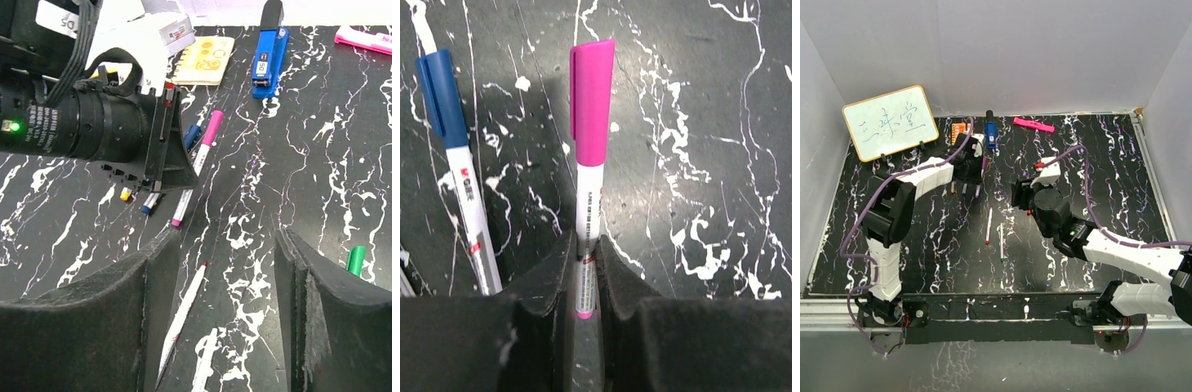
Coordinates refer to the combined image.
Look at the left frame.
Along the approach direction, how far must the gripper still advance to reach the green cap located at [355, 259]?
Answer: 70 millimetres
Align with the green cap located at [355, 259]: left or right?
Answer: right
